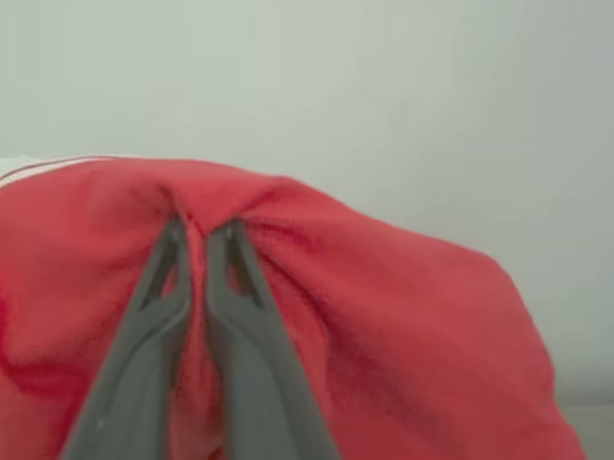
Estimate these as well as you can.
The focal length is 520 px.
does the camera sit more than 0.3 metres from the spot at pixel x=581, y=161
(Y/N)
Y
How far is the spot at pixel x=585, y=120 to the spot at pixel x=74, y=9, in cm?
47.8 centimetres
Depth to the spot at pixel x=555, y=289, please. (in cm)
63.2 centimetres
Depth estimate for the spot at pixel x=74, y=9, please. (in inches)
15.8 inches
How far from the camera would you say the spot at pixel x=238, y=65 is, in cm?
44.8 centimetres
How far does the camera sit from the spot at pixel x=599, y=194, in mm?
585 millimetres
